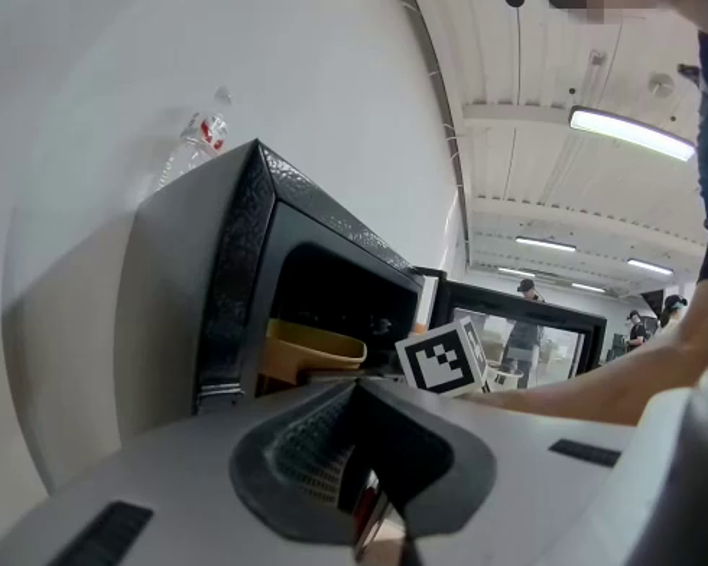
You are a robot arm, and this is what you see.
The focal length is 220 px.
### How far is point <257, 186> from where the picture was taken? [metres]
About 0.087 m.

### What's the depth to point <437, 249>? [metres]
It's about 2.258 m away.

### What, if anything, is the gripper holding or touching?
It's not clear whether the gripper is touching anything, though its tip is close to a yellowish container inside the appliance.

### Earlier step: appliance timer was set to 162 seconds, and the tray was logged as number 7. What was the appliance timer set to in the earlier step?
162 seconds

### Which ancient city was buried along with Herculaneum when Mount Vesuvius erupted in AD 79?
Pompeii was buried along with Herculaneum in that eruption.

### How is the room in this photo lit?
It is lit by bright, long light fixtures on the ceiling.

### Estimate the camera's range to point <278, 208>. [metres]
The camera is 0.098 m from point <278, 208>.

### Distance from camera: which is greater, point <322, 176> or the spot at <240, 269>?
I think point <322, 176>.

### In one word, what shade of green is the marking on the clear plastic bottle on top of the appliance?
Red

